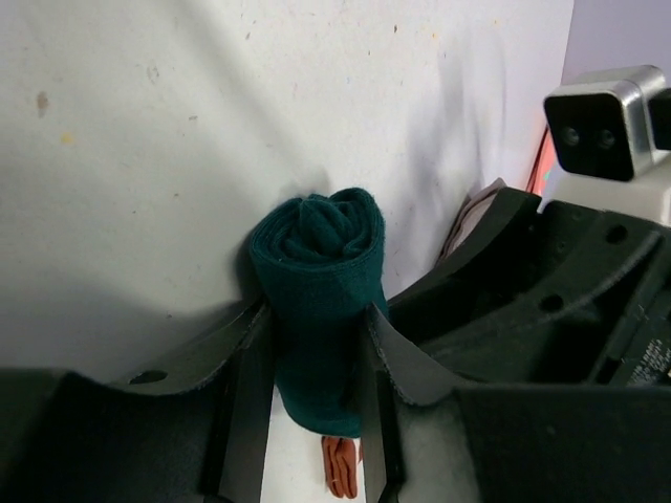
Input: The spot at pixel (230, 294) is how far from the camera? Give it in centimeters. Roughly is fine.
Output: 13 cm
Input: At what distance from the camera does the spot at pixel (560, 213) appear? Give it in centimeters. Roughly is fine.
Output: 18 cm
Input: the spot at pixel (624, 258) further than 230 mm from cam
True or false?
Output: false
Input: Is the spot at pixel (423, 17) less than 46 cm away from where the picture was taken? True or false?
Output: true
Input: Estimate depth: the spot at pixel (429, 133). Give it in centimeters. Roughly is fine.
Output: 24 cm
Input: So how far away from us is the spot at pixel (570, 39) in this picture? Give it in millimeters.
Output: 580 mm
